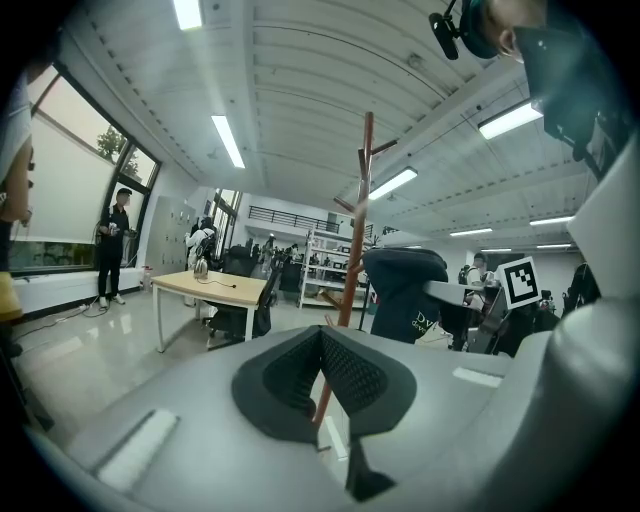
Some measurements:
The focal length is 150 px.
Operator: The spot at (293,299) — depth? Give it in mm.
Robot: Approximately 3802 millimeters.
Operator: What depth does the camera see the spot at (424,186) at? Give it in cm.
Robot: It's roughly 237.2 centimeters from the lens.
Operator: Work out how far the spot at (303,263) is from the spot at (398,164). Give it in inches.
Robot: It comes to 108.9 inches.
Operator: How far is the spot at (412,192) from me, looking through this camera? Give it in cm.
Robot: 268.9 centimeters or so.
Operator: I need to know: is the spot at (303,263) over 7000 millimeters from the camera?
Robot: No
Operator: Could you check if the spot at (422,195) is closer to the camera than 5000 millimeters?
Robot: Yes
